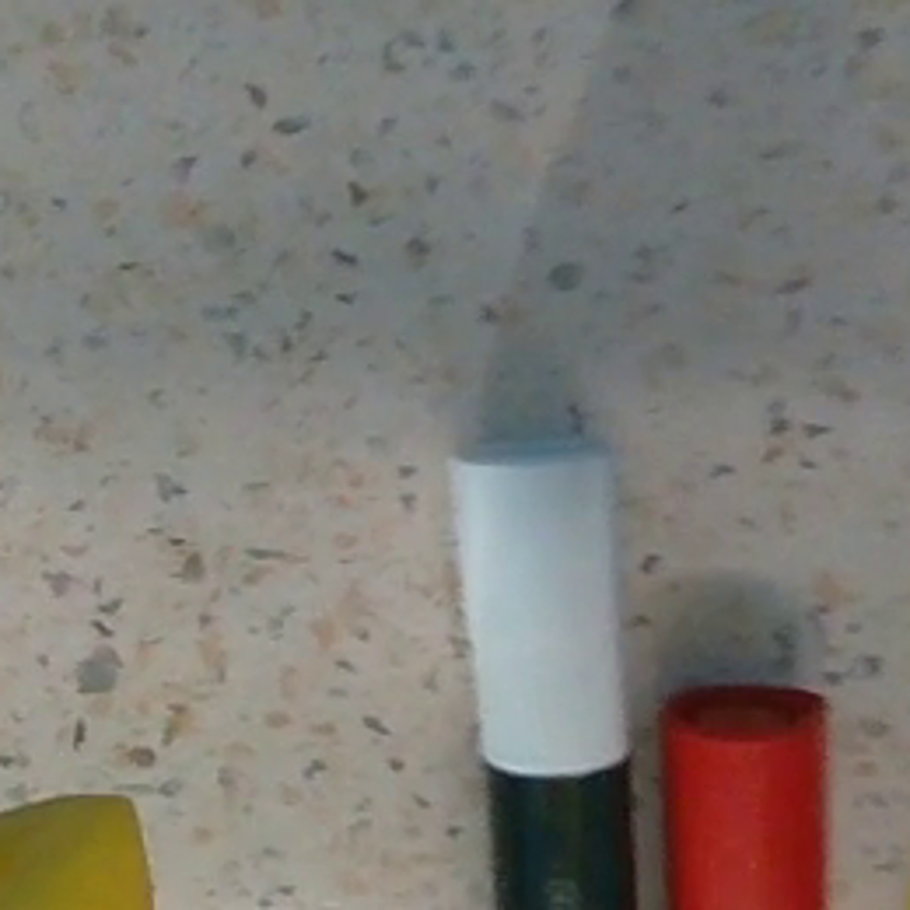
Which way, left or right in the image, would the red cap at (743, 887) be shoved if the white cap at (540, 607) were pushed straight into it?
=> right
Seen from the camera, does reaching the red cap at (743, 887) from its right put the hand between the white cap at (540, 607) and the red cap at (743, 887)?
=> no
